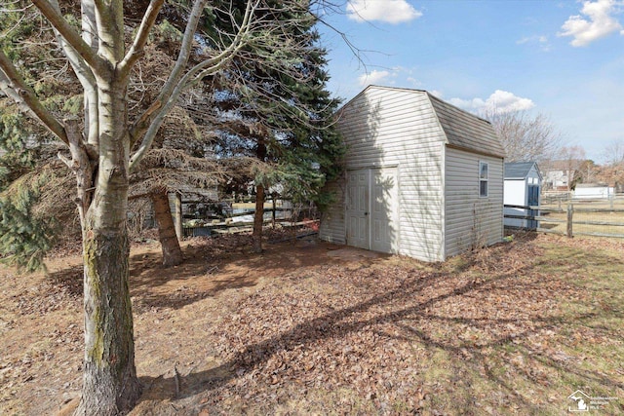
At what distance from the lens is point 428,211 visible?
7.13 meters

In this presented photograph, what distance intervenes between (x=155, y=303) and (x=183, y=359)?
2052 mm

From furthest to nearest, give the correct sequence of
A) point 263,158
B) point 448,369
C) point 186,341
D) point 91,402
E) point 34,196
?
point 263,158 → point 34,196 → point 186,341 → point 448,369 → point 91,402

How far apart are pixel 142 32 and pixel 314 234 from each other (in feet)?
30.7

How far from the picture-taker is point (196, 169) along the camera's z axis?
228 inches

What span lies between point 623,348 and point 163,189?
7645 millimetres

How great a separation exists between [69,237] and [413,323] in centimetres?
727

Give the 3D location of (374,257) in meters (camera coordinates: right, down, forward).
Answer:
(1.76, 1.39, 7.54)

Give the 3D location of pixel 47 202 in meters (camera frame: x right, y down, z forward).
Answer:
(-4.55, -0.10, 4.64)

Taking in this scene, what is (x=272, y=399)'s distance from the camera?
258 cm

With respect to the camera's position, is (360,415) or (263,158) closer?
(360,415)

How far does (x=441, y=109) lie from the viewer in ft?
24.0

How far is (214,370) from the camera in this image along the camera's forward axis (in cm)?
300

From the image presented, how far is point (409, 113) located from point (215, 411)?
7.54 m

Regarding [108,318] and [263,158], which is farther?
[263,158]

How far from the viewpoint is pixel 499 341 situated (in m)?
3.38

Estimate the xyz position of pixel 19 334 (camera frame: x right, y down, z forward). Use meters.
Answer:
(-4.19, 1.82, 3.87)

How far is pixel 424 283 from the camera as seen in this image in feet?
18.0

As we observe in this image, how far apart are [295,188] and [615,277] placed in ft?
22.5

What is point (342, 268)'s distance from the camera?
656 centimetres

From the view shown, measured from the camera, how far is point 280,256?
768 cm

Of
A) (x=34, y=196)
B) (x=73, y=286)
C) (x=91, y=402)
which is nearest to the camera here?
(x=91, y=402)
